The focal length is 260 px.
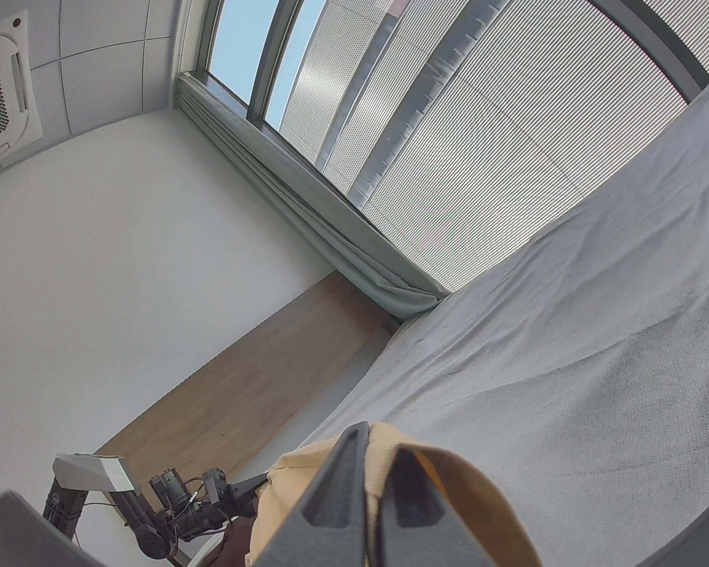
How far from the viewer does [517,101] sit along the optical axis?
2.315ft

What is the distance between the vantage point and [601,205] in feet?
1.534

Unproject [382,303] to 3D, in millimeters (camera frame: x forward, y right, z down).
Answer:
(1280, 137, 100)

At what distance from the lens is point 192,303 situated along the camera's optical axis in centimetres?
108.6

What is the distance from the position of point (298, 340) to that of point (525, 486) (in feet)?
3.510

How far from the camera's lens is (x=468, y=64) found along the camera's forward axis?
73.4 centimetres

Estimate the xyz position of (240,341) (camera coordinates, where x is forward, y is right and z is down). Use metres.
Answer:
(1.054, -0.487, 0.245)

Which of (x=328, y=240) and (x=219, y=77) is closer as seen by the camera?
(x=328, y=240)

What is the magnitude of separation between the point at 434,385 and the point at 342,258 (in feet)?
2.991

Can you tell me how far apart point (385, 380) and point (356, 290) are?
0.690m

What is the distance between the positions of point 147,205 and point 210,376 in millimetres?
1034

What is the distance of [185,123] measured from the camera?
65.87 inches

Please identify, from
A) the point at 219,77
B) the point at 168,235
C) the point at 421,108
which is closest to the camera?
the point at 421,108

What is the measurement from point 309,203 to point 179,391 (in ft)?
3.405

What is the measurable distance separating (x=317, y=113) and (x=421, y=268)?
0.963 metres

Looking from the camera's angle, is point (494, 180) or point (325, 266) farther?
point (325, 266)

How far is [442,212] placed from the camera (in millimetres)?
1071

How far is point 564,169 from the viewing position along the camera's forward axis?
70.9 centimetres

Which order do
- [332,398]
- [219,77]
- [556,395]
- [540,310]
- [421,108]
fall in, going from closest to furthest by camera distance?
1. [556,395]
2. [540,310]
3. [421,108]
4. [332,398]
5. [219,77]

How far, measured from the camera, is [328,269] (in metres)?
1.515

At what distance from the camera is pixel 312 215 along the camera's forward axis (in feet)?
4.367

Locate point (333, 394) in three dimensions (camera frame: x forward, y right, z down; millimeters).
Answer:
(1089, -98, 485)
